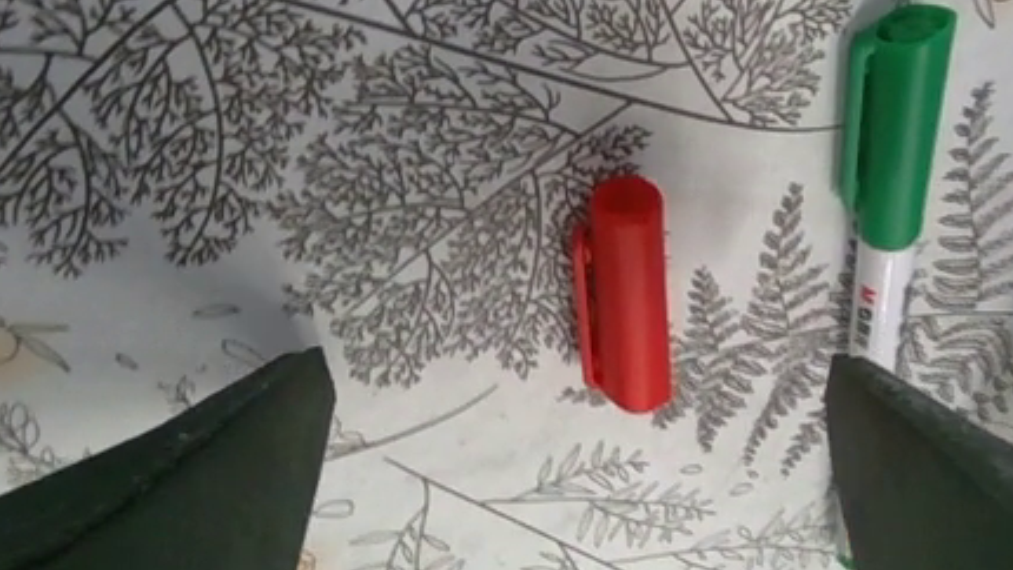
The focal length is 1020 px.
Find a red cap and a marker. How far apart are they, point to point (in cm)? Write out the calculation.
Red cap: pixel (620, 236), depth ≈ 14.9 cm
Marker: pixel (896, 64), depth ≈ 14.9 cm
Gap in the image plane ≈ 4.8 cm
Depth gap = 14.9 - 14.9 = 0.0 cm
Total distance = sqrt(gap in the image plane^2 + depth gap^2) = sqrt(4.8^2 + 0.0^2) = 4.8 cm
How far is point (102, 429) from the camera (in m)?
0.15
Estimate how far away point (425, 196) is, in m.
0.14
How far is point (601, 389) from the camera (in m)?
0.17
